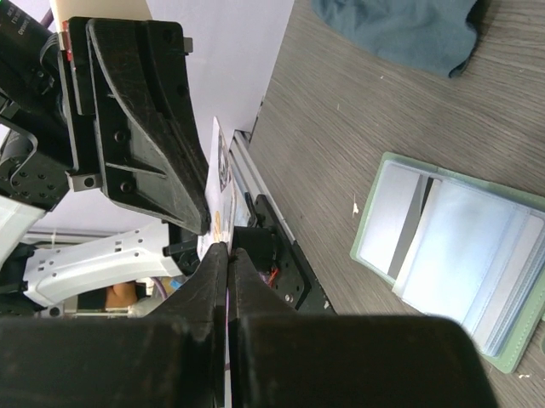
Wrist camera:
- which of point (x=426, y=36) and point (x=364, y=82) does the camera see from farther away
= point (x=364, y=82)
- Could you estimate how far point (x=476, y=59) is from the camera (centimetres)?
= 27.0
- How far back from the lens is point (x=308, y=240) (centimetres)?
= 45.2
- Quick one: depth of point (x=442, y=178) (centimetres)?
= 27.3
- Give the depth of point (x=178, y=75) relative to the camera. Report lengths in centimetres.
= 19.9
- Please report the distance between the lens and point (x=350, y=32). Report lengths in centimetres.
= 39.0
